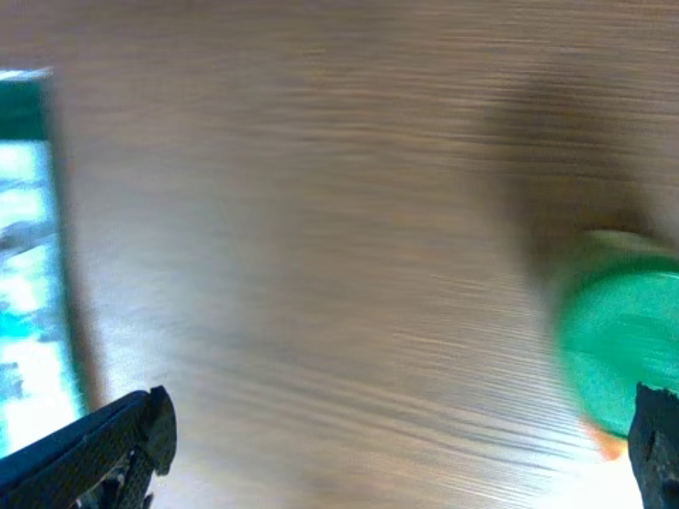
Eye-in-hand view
Q: need to line the fingers up with the ribbed green lid, which way, left or right? Reply in plain English.
A: Should be right.
Q: Please report the distance between the lens and the ribbed green lid. Reply in plain English.
A: 15.4 centimeters.
